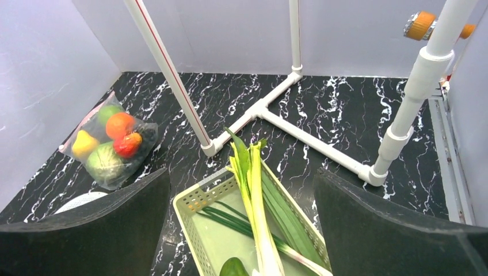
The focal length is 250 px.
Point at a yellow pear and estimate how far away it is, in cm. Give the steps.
Position in the image: (85, 144)
Edges: (74, 155), (90, 135)
Size in pixels = sqrt((90 - 74)^2 + (155 - 135)^2) = 26 px
Real size ≈ 7.5 cm
Distance = focal length * real size / size in pixels = 250 * 7.5 / 26 = 72.1 cm
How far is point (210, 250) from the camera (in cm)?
52.2
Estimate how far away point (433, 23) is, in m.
0.355
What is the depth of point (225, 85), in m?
0.863
